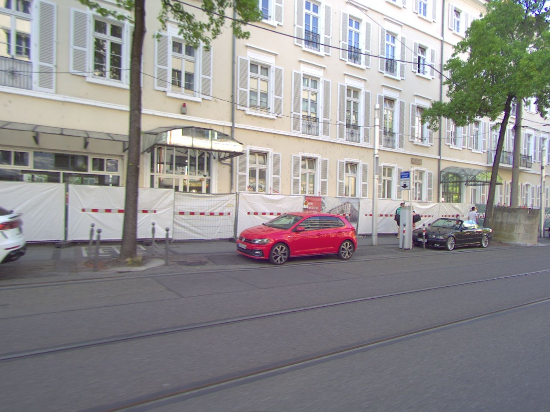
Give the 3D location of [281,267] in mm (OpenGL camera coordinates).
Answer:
(153, -1512, -8621)

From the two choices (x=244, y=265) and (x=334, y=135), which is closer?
(x=244, y=265)

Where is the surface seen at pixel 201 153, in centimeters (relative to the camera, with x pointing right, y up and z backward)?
(-344, 235, -1571)

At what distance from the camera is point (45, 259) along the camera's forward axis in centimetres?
828

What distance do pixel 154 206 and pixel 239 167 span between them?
14.1 feet

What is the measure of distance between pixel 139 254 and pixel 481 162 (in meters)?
25.7

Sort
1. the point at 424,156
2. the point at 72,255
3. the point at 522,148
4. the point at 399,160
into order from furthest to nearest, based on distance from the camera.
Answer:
the point at 522,148 → the point at 424,156 → the point at 399,160 → the point at 72,255

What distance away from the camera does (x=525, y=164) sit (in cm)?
2811

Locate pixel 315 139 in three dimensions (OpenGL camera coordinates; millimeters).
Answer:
(2041, 3244, -17357)

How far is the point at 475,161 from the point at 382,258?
19.1 meters

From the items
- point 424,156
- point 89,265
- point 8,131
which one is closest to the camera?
point 89,265

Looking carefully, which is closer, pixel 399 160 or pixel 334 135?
pixel 334 135

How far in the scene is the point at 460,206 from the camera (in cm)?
2303

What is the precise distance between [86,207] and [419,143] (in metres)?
19.3

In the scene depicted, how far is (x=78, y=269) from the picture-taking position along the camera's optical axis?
7.46 metres

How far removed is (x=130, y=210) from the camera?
8520mm

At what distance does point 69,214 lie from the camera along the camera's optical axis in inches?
424

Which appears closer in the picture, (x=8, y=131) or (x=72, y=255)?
(x=72, y=255)

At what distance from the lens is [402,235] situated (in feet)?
45.6

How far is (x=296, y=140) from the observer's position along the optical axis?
1666 cm

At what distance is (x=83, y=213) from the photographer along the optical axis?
1098cm

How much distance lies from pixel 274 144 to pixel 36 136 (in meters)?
9.39

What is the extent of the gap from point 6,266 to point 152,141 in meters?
5.19
